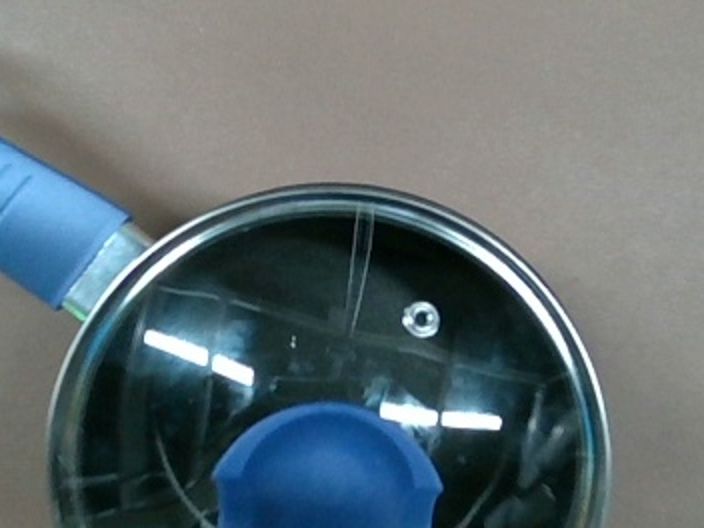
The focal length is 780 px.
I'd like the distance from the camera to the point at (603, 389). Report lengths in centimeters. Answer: The point at (603, 389) sits about 31.7 cm away.
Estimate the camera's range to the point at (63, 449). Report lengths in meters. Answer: The depth is 0.231 m.
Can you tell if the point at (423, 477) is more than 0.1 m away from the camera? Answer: yes
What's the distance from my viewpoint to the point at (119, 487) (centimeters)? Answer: About 23.4 cm.
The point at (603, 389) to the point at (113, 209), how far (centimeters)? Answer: Looks like 20.5 cm.
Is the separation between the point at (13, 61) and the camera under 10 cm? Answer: no
